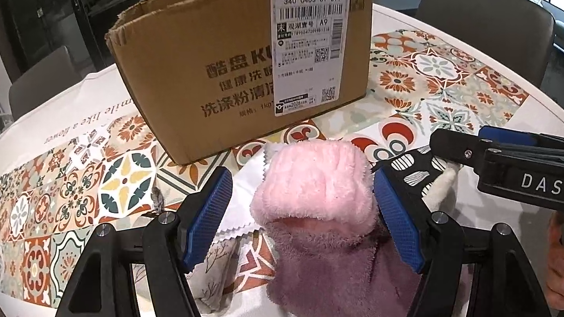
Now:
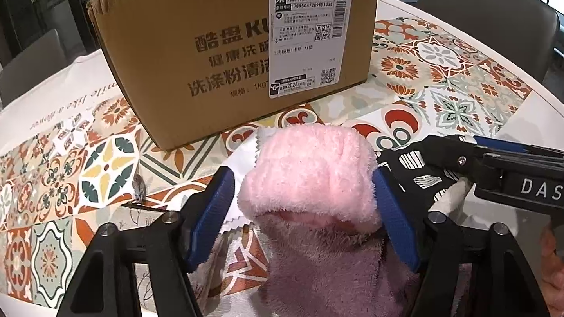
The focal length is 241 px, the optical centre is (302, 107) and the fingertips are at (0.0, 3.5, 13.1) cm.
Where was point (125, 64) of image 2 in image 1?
[143, 90]
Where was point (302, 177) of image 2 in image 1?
[301, 186]
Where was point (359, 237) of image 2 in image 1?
[355, 239]
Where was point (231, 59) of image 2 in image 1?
[239, 83]
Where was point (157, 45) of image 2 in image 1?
[172, 73]
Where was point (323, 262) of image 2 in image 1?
[323, 262]
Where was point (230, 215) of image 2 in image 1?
[241, 221]
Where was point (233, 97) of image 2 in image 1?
[242, 117]
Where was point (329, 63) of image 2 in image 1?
[329, 83]
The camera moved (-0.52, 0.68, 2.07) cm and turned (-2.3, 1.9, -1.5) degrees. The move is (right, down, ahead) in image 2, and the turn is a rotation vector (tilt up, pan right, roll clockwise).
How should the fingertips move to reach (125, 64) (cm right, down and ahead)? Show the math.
Same point in image 1: (143, 90)
Lens distortion: too large to triangulate
Depth ≈ 13.0 cm
Right of the camera ≈ -12.2 cm
Down from the camera ≈ -3.0 cm
From the fingertips = (right, down, depth) - fingertips = (-12.2, -3.0, 13.0) - (0.0, 3.5, 13.1) = (-12.2, -6.5, -0.1) cm
Would the fingertips close on that exact spot? no
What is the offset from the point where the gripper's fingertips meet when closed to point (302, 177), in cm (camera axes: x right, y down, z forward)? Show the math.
Same point in image 1: (301, 186)
Lens distortion: small
With the camera's turn undone = (301, 186) rotated by (2.3, -1.9, 1.5) degrees = (291, 175)
Parallax in x = 291 - 302 = -11 px
Pixels from centre = 291 - 302 = -11 px
Depth = (focal length × move right - pixels from centre × move ahead) / parallax = (241 × (-0.52) - (-11) × 2.07) / (-11) = (-125.32 - (-22.77)) / (-11) = -102.55 / (-11) = 9.3 cm
Right of the camera = (x - centre x) × depth / focal length = (302 - 302) × 9.3 / 241 = 0.0 cm
Down from the camera = (y - centre y) × depth / focal length = (177 - 107) × 9.3 / 241 = 2.7 cm
From the fingertips = (right, down, depth) - fingertips = (0.0, 2.7, 9.3) - (0.0, 3.5, 13.1) = (0.0, -0.8, -3.8) cm
Would the fingertips close on that exact spot? maybe
